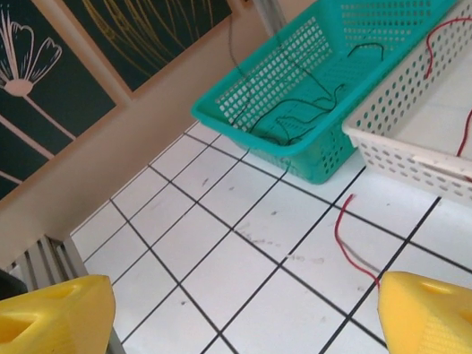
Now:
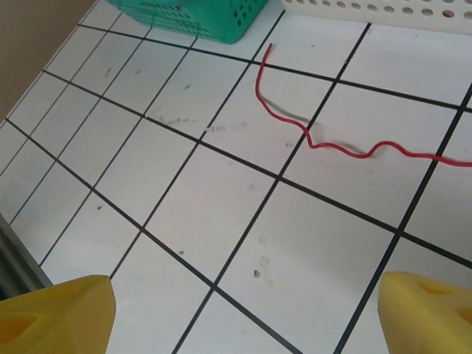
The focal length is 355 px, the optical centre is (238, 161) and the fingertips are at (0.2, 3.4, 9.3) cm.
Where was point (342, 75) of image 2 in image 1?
[412, 237]
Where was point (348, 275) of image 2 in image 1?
out of view
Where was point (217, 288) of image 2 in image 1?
out of view
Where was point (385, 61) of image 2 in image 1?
[452, 234]
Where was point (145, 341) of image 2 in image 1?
out of view
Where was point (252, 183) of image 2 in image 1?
[324, 316]
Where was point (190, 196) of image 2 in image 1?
[266, 314]
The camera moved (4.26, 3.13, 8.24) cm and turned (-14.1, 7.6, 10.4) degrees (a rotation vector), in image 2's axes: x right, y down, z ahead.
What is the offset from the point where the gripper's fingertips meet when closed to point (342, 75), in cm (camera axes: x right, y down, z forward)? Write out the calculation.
In image 1: (412, 237)
Lens distortion: small
With the camera's turn undone = (412, 237) rotated by (14.1, -7.6, -10.4) degrees = (358, 121)
Disparity in y = 121 − 75 = 46 px
Pixels from centre = 121 − 161 = -40 px
Depth = (focal length × move down − pixels from centre × move ahead) / disparity = (355 × 3.13 − (-40) × 8.24) / 46 = (1111.15 − (-329.6)) / 46 = 1440.75 / 46 = 31.3 cm
Right of the camera = (x − centre x) × depth / focal length = (342 − 238) × 31.3 / 355 = 9.2 cm
Down from the camera = (y − centre y) × depth / focal length = (75 − 161) × 31.3 / 355 = -7.6 cm
From the fingertips = (right, down, depth) − fingertips = (9.2, -7.6, 31.3) − (0.2, 3.4, 9.3) = (9.0, -11.0, 22.0) cm
Between the fingers? no
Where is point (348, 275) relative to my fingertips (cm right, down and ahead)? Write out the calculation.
In image 1: out of view, so can't triangulate
Depth ≈ 23.3 cm
Right of the camera = (x − centre x) × depth / focal length = (348 − 238) × 23.3 / 355 = 7.2 cm
Down from the camera = (y − centre y) × depth / focal length = (275 − 161) × 23.3 / 355 = 7.5 cm
From the fingertips = (right, down, depth) − fingertips = (7.2, 7.5, 23.3) − (0.2, 3.4, 9.3) = (7.0, 4.1, 14.0) cm
Between the fingers? no
